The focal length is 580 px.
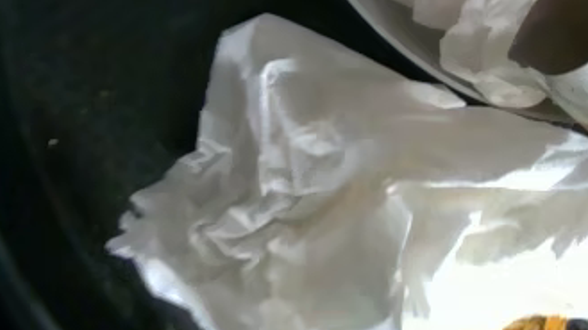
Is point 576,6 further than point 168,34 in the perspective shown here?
No

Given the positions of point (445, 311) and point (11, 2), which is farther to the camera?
point (11, 2)

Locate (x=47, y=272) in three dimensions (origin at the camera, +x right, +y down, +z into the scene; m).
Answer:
(-0.065, 0.028, 0.165)

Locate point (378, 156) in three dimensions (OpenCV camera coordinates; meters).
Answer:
(0.019, -0.002, 0.126)

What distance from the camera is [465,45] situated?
0.131 metres

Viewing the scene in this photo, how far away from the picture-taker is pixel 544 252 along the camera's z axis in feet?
0.354

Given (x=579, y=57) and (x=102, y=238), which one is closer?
(x=579, y=57)

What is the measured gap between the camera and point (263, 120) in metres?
0.140

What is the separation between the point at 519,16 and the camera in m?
0.119

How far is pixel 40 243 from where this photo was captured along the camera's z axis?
166 millimetres

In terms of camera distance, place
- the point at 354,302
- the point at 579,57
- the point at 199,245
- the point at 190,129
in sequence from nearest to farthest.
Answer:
the point at 579,57
the point at 354,302
the point at 199,245
the point at 190,129

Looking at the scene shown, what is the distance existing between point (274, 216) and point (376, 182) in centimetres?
2.8

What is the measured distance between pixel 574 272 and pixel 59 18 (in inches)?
5.46

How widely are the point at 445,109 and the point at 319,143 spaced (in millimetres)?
30

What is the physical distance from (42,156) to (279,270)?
3.06 inches

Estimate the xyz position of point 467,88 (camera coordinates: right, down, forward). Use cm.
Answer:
(4.3, -1.9, 14.1)

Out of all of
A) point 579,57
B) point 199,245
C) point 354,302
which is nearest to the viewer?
point 579,57

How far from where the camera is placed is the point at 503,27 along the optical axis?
12.2 cm

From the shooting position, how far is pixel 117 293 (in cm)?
17.8

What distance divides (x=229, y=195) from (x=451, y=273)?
5.9 cm

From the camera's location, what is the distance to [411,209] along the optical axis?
0.115 meters

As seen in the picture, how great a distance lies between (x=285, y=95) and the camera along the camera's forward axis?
141 millimetres

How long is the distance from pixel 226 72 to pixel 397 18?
0.045 meters
